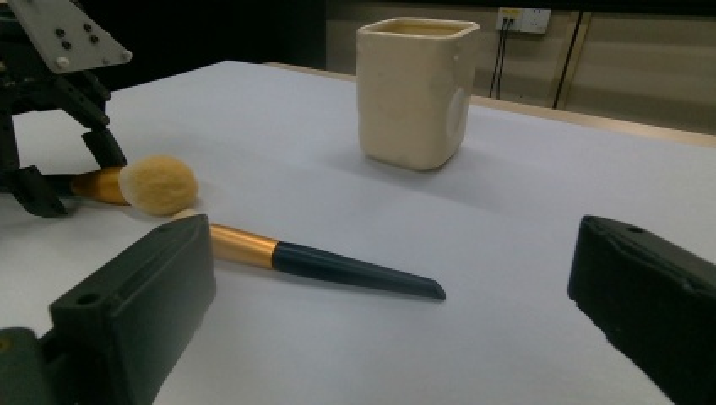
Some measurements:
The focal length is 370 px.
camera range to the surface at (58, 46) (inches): 9
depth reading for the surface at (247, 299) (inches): 8
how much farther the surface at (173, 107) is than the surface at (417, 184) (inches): 7
